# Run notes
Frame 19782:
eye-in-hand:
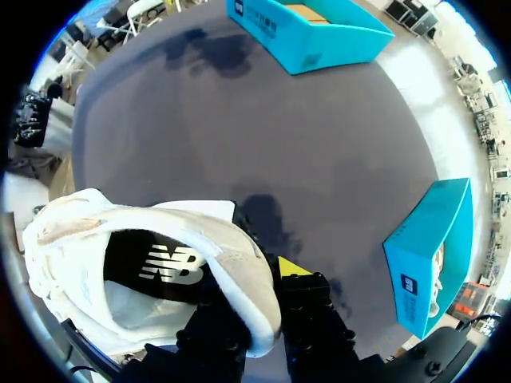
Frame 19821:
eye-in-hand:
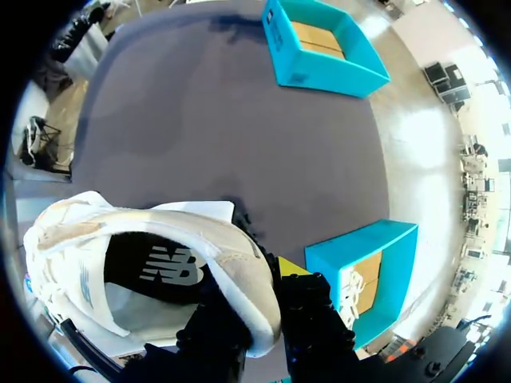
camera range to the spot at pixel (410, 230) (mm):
300
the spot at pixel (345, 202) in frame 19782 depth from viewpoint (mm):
288
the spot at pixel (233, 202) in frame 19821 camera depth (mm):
346
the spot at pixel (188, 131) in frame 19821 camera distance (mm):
318
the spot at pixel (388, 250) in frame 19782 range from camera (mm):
278
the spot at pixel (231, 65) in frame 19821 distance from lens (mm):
331
